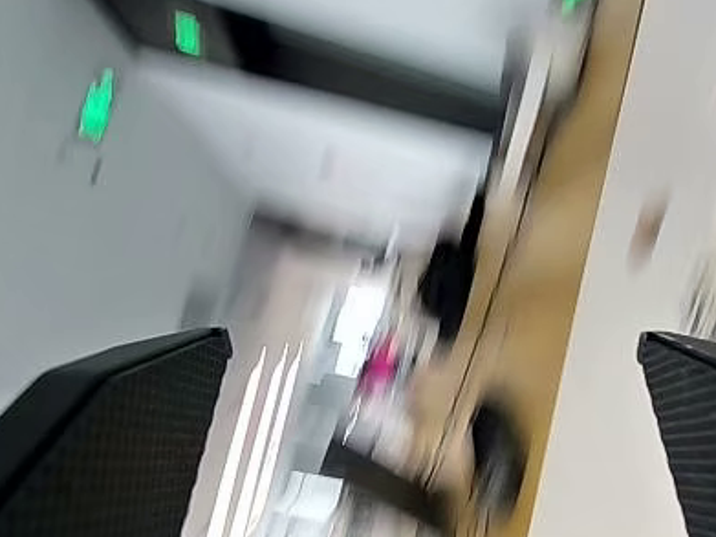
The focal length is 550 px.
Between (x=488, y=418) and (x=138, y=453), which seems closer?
(x=138, y=453)

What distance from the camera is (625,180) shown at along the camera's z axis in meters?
0.491

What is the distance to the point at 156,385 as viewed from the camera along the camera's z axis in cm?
8.1

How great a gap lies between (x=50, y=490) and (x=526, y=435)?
60.1cm

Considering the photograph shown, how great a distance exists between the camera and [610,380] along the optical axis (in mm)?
413

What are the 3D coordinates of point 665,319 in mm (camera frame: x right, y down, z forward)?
(212, 34, 354)

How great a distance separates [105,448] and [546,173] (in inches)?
32.23

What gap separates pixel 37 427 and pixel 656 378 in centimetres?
8.8

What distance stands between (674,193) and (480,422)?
408mm

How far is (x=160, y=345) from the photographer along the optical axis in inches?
3.28

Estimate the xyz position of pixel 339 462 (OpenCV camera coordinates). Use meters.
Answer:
(-0.030, 0.314, 0.887)

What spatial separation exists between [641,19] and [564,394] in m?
0.404

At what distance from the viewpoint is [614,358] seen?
41.5 cm

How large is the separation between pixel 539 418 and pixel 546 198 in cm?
34.3

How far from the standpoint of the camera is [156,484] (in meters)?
0.077

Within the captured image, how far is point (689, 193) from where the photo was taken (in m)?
0.372

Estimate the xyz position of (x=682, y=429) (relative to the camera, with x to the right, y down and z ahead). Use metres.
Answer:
(0.050, 0.025, 0.078)

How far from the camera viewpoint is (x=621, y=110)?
1.804 feet

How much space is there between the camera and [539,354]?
2.034 ft

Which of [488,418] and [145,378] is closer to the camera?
[145,378]
